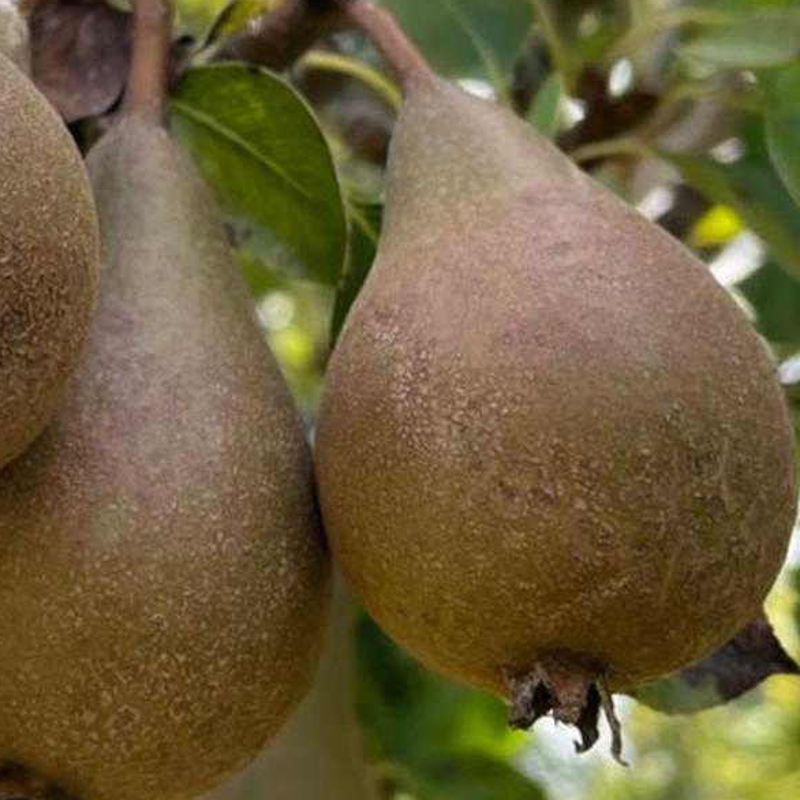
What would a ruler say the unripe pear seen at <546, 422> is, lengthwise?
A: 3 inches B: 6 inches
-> A
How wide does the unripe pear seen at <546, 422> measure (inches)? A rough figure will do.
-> 2 inches.
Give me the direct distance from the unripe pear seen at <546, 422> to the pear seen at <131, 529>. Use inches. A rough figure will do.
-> 2 inches.
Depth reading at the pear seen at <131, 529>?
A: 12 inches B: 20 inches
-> A
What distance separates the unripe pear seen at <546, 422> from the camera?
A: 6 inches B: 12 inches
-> B
